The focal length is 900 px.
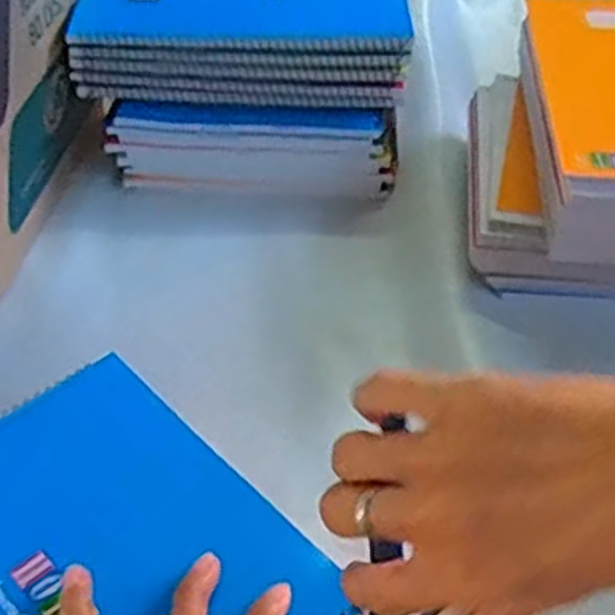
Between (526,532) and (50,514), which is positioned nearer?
(526,532)

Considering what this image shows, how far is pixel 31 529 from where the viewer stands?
1.362ft

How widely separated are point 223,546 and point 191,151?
1.267ft

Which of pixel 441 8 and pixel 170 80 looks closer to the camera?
pixel 170 80

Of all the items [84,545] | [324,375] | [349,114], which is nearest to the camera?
[84,545]

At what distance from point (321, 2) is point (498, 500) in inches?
20.94

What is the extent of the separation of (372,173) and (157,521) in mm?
372

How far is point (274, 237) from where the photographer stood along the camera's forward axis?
673mm

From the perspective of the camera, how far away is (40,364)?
1.865 feet

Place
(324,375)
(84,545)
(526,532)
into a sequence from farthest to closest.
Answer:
(324,375) → (84,545) → (526,532)

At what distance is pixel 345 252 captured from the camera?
2.189 ft

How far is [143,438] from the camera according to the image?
448mm

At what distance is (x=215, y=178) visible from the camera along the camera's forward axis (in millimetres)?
708

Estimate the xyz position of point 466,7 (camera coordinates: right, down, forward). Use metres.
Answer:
(0.163, -0.308, 0.923)

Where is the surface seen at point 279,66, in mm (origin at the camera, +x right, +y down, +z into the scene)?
(-21, -179, 673)

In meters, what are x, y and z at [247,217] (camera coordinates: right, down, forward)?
(-0.046, -0.069, 0.688)

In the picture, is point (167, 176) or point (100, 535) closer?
point (100, 535)

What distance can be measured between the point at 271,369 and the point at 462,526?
31.1cm

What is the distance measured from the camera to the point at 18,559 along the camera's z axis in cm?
40.4

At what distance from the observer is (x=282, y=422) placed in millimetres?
552

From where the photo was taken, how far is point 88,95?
27.86 inches

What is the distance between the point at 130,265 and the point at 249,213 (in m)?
0.101

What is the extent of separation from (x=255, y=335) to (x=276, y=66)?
0.210m
